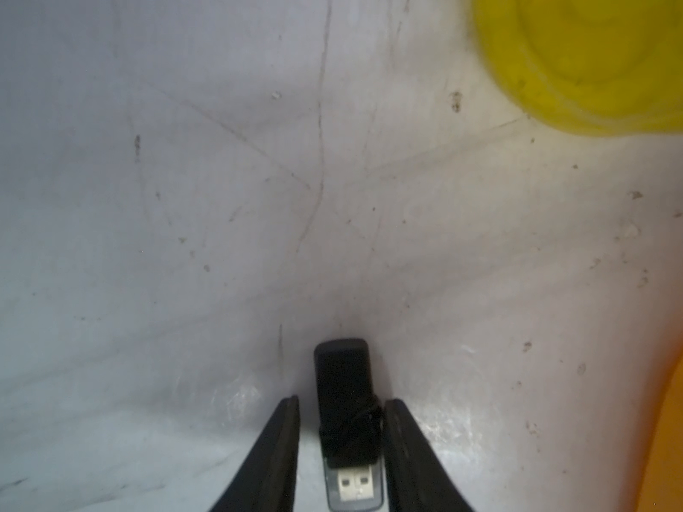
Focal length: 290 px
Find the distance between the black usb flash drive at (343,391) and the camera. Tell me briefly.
8.6cm from the camera.

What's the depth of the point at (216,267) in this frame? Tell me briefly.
About 8.9cm.

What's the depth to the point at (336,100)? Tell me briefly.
Approximately 8.2cm.

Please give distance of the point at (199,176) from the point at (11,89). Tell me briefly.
5.5cm

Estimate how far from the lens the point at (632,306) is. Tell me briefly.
The point at (632,306) sits about 9.1cm away.

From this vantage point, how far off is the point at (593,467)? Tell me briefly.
Looks like 9.9cm.

